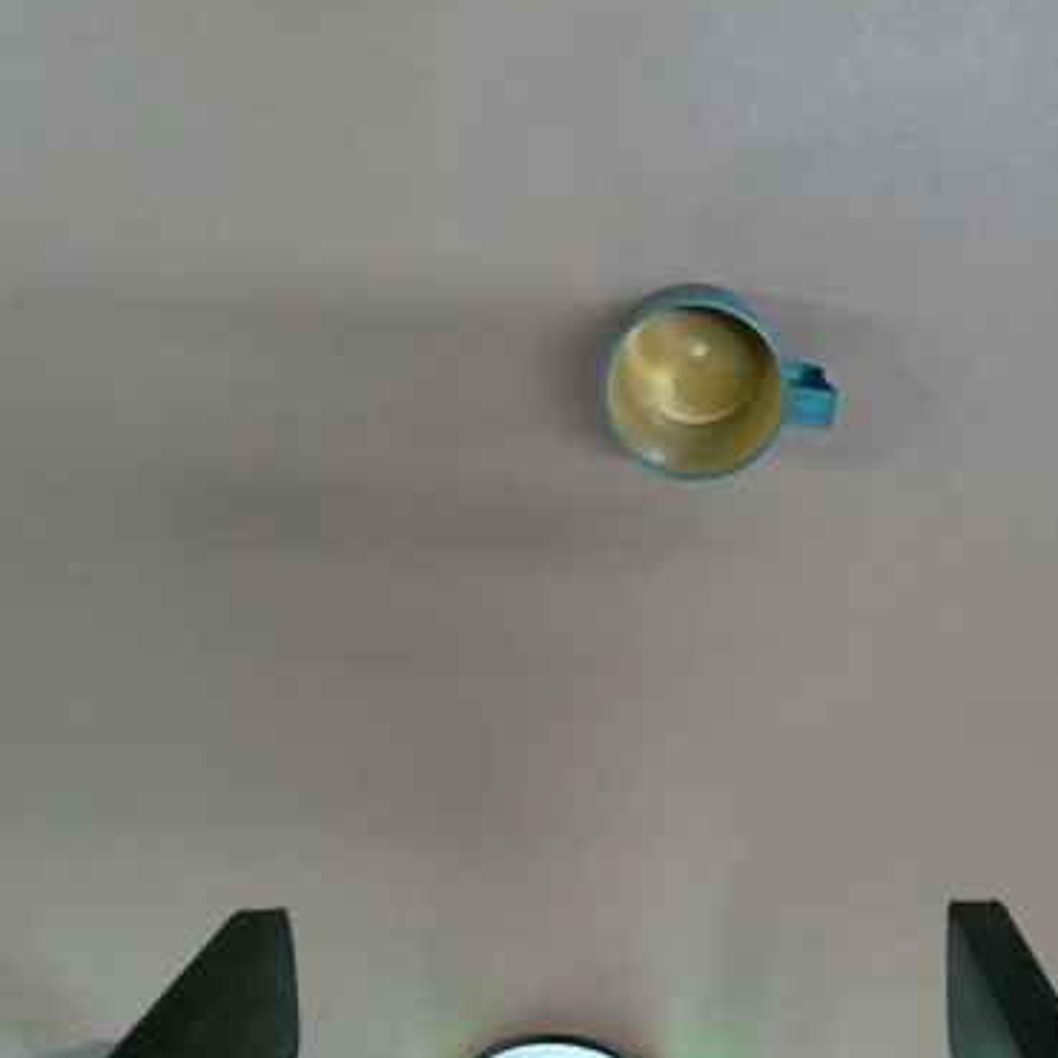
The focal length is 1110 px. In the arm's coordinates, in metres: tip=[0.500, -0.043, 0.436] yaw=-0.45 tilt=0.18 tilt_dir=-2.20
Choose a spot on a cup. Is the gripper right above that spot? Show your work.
Cup: pixel (698, 388)
Where the gripper would land: (693, 390)
Error right in the picture: about 0.002 m
Error up in the picture: about 0.001 m
Picture right, in the arm's axes = (cos(yaw), sin(yaw)) = (cos(-0.45), sin(-0.45)) = (0.900, -0.435)
Picture up, in the arm's axes = (-sin(yaw), cos(yaw)) = (0.435, 0.900)
Move = error right * picture right + error up * picture up = 0.002 * (0.900, -0.435) + 0.001 * (0.435, 0.900) = (0.002, 0.000) m
Target = tip + move = (0.500, -0.043) + (0.002, 0.000) = (0.502, -0.043) m
Distance to move = sqrt(0.002^2 + 0.000^2) = 0.002 m
Lined up (within 0.02 m)? 0.002 < 0.02, so yes
